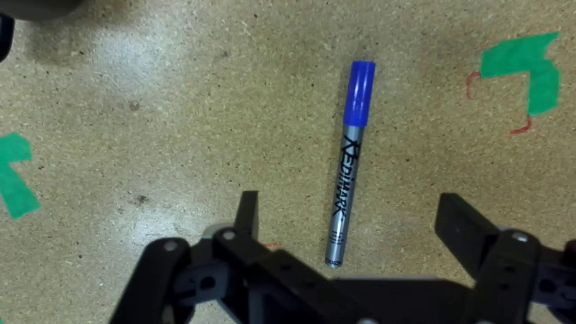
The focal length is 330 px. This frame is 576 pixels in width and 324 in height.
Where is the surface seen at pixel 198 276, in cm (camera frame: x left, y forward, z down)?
(3.0, 11.1, 3.8)

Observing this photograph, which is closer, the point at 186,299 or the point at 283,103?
the point at 186,299

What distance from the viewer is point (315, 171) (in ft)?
0.810

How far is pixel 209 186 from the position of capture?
0.808 ft

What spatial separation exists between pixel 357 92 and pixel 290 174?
7.6 cm

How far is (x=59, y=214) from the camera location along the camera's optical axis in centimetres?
24.5

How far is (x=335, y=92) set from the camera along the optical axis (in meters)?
0.231

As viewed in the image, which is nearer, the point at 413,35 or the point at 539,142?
the point at 413,35

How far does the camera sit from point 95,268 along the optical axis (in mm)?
260

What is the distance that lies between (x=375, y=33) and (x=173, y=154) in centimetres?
16.4

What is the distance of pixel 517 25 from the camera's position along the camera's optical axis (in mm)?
225

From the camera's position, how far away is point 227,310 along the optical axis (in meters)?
0.113

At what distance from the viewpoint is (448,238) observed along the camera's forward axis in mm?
149

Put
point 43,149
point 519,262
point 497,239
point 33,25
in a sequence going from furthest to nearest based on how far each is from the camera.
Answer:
point 43,149, point 33,25, point 497,239, point 519,262

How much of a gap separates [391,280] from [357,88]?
14.6 cm

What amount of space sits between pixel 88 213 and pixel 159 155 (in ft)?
0.235

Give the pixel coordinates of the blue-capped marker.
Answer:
[348, 164]

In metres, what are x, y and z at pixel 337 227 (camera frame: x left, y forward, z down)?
(-0.037, 0.246, 0.047)
